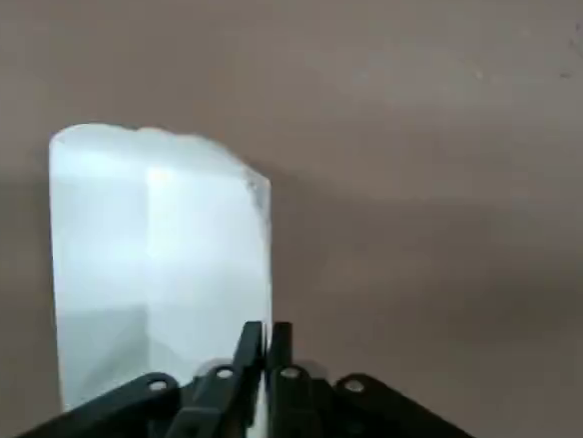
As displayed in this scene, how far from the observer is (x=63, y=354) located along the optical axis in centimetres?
19.9

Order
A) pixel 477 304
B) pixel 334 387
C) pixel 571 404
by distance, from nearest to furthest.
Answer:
pixel 334 387
pixel 477 304
pixel 571 404

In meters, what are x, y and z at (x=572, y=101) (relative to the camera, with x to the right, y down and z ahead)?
(0.180, -0.075, 0.245)

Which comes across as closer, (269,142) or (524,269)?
(269,142)

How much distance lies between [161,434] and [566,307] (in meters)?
0.292

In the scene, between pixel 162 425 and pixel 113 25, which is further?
pixel 113 25

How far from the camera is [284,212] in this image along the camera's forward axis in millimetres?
216

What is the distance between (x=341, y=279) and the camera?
0.755ft

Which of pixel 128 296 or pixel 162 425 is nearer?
pixel 162 425

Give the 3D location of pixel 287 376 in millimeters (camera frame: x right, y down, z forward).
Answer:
(-1, 44, 108)

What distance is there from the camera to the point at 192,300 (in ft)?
0.668

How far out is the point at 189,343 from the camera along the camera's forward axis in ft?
0.677

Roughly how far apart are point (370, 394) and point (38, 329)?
0.177m

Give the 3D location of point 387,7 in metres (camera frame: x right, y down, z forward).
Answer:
(0.053, -0.116, 0.211)

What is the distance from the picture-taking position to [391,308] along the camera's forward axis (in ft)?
0.792

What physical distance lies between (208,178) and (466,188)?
0.157 meters

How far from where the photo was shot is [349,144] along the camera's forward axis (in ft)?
0.717

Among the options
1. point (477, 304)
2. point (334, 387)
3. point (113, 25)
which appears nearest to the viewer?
point (334, 387)

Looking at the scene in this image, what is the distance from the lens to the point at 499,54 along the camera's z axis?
0.229 meters

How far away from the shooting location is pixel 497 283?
0.255 metres

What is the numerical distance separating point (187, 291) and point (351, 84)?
143mm

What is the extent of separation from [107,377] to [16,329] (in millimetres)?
50

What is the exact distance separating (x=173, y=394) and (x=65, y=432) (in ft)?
0.087
